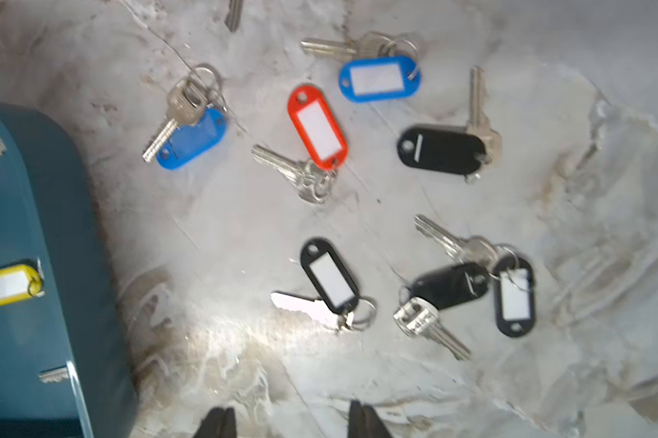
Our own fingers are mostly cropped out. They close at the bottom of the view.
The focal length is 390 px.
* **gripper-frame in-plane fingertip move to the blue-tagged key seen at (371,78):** right 0.04 m and up 0.05 m
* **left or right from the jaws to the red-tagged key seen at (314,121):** right
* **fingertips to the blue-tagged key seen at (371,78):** 0.17 m
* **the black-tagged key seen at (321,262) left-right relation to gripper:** right
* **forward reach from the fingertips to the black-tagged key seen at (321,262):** 0.14 m
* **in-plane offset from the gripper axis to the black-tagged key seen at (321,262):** right 0.02 m and down 0.05 m
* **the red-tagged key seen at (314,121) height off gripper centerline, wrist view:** up 0.03 m
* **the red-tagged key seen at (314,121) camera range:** 0.22 m
